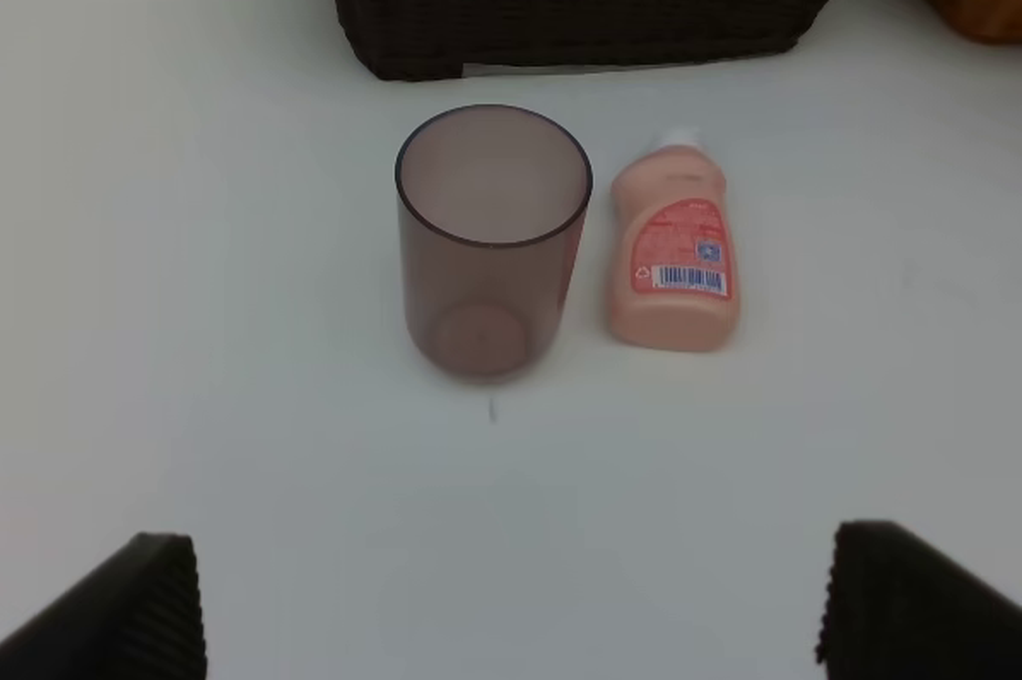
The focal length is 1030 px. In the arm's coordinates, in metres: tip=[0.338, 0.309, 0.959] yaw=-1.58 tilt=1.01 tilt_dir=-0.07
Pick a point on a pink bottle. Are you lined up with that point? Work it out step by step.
Pink bottle: at (672, 252)
Spot straight below the gripper: below the image
Offset right in the image ≈ 0.096 m
Offset up in the image ≈ 0.216 m
Image right, in the arm's axes = (cos(yaw), sin(yaw)) = (cos(-1.58), sin(-1.58)) = (-0.009, -1.000)
Image up, in the arm's axes = (-sin(yaw), cos(yaw)) = (1.000, -0.009)
Move = offset right · image right + offset up · image up = 0.096 · (-0.009, -1.000) + 0.216 · (1.000, -0.009) = (0.215, -0.098) m
Target = tip + move = (0.338, 0.309) + (0.215, -0.098) = (0.553, 0.211) m
Length of the move = √(0.215² + (-0.098)²) = 0.236 m
Lined up (within 0.02 m)? 0.236 ≥ 0.02, so no
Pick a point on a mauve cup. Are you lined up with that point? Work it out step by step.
Mauve cup: at (493, 243)
Spot straight below the gripper: below the image
Offset right in the image ≈ 0.014 m
Offset up in the image ≈ 0.165 m
Image right, in the arm's axes = (cos(yaw), sin(yaw)) = (cos(-1.58), sin(-1.58)) = (-0.009, -1.000)
Image up, in the arm's axes = (-sin(yaw), cos(yaw)) = (1.000, -0.009)
Move = offset right · image right + offset up · image up = 0.014 · (-0.009, -1.000) + 0.165 · (1.000, -0.009) = (0.165, -0.015) m
Target = tip + move = (0.338, 0.309) + (0.165, -0.015) = (0.503, 0.294) m
Length of the move = √(0.165² + (-0.015)²) = 0.166 m
Lined up (within 0.02 m)? 0.166 ≥ 0.02, so no
